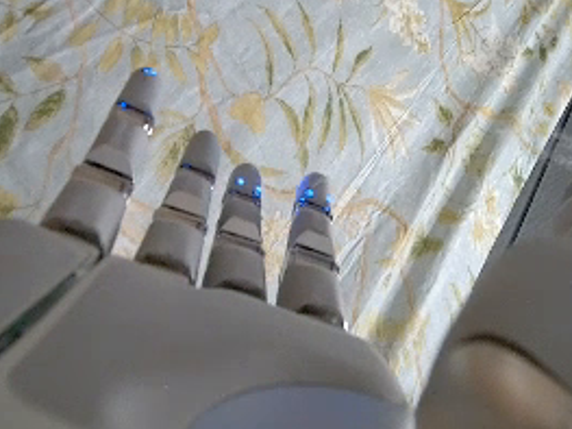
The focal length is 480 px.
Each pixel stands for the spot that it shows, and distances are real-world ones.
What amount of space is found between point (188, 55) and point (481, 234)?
0.479m

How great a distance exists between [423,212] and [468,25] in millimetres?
276

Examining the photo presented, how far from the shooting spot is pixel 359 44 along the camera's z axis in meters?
0.573

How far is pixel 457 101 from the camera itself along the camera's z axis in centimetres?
67.6

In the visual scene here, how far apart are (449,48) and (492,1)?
14.0cm

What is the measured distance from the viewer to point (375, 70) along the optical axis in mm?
586

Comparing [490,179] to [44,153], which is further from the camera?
[490,179]

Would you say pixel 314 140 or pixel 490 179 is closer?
pixel 314 140

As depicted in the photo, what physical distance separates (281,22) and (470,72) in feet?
1.091

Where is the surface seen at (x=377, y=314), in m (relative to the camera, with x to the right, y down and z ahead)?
(0.109, 0.108, 0.586)

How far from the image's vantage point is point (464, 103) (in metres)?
0.684

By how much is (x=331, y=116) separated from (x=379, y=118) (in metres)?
0.076

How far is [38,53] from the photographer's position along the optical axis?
376 millimetres

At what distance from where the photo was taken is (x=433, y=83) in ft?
2.130

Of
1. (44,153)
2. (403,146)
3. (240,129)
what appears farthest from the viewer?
(403,146)

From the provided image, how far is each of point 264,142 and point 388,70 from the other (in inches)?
8.24

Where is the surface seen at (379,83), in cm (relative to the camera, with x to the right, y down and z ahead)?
(11.6, -15.1, 59.0)

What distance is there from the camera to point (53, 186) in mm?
385

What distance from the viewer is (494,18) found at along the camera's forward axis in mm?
730

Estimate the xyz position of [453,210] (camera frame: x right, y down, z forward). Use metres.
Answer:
(0.230, -0.008, 0.666)

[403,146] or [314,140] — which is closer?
[314,140]

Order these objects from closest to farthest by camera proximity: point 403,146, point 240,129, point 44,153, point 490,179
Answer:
1. point 44,153
2. point 240,129
3. point 403,146
4. point 490,179

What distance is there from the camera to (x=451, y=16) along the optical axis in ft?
2.202
